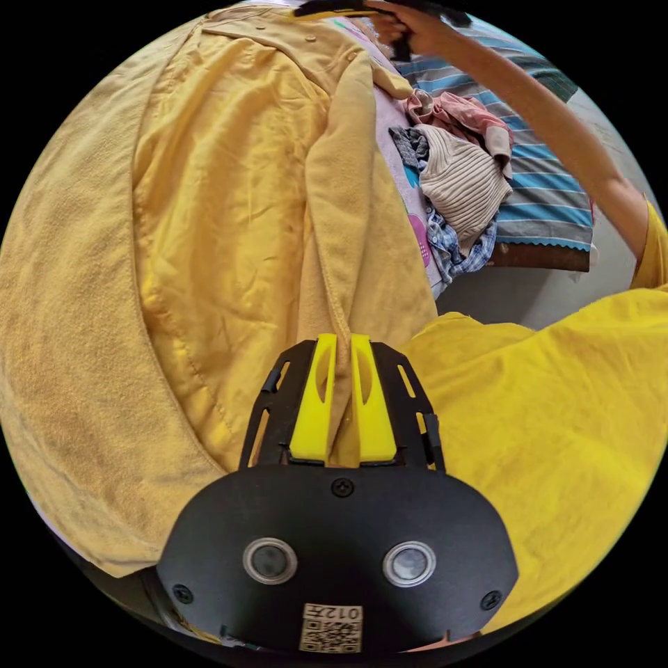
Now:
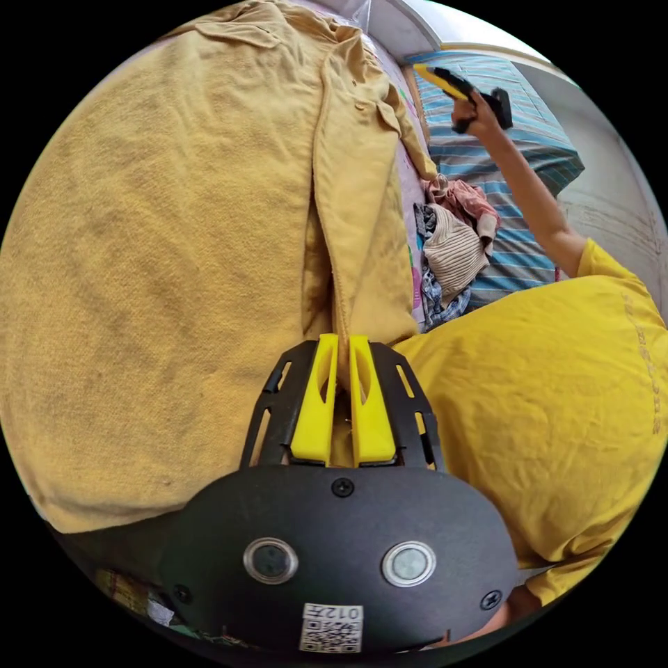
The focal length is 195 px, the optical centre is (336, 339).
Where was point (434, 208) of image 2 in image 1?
[422, 129]
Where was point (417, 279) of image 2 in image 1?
[420, 228]
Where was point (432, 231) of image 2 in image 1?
[426, 159]
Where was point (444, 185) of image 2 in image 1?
[427, 101]
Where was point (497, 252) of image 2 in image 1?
[518, 174]
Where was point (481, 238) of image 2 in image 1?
[495, 157]
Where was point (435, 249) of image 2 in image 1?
[436, 182]
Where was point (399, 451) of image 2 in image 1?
on the gripper
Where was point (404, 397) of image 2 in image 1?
on the gripper
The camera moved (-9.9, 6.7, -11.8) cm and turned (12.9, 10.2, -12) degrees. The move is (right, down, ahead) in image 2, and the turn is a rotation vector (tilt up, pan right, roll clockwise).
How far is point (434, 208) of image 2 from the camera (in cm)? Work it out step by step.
In image 1: (422, 129)
Lens distortion: too large to triangulate
Depth by eye ≈ 53.4 cm
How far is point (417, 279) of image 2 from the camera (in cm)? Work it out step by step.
In image 1: (420, 228)
Lens distortion: too large to triangulate
Depth by eye ≈ 53.2 cm
